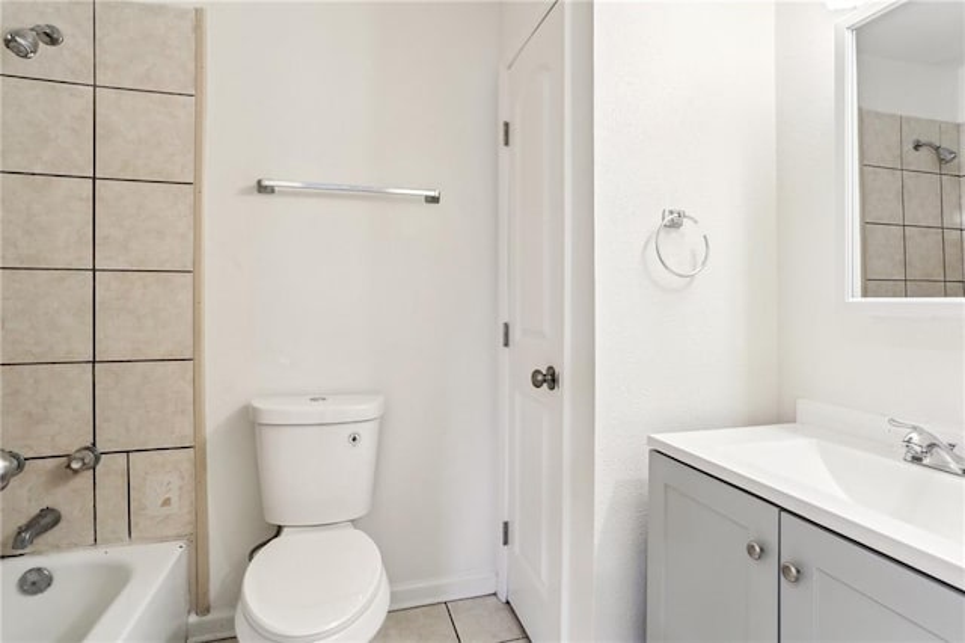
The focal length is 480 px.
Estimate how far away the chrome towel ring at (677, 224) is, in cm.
120.8
